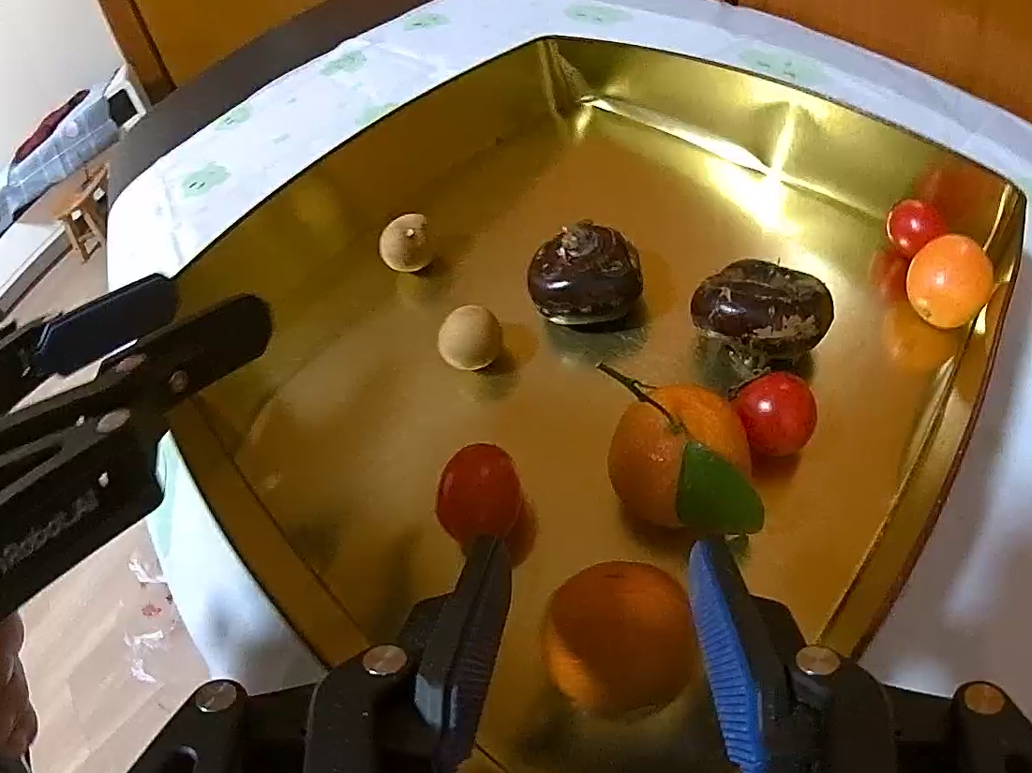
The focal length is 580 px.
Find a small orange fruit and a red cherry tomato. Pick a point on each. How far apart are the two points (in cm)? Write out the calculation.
Small orange fruit: at (619, 628), depth ≈ 12.4 cm
Red cherry tomato: at (775, 408), depth ≈ 16.9 cm
Gap in the image plane ≈ 6.9 cm
Depth gap = 16.9 − 12.4 = 4.5 cm
Total distance = √(gap in the image plane² + depth gap²) = √(6.9² + 4.5²) = 8.2 cm
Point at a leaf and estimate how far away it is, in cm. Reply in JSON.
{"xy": [712, 501], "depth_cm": 14.8}
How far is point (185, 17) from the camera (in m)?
1.51
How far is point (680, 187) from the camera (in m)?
0.27
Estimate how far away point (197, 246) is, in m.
0.31
